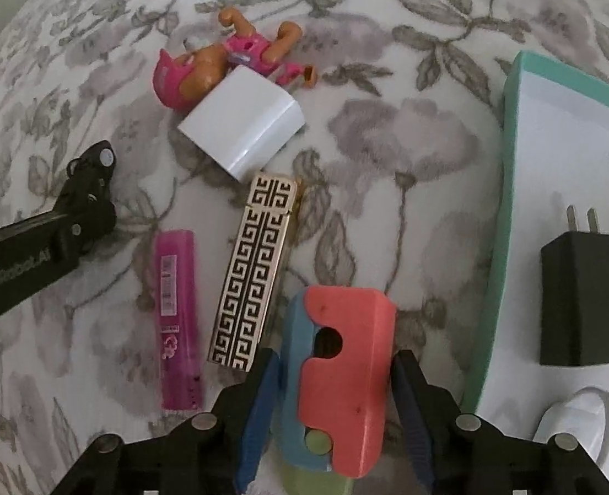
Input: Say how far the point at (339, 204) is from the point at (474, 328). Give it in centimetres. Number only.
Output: 7.5
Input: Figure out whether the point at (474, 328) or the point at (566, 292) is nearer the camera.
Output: point at (566, 292)
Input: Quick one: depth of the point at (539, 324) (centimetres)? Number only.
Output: 11.1
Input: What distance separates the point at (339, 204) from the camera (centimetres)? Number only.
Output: 14.1
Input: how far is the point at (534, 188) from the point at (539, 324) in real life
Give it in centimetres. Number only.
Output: 6.0
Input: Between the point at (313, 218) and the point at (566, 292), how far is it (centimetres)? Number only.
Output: 10.4
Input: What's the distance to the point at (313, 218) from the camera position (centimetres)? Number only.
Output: 14.2
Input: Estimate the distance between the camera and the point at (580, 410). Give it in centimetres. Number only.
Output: 9.5
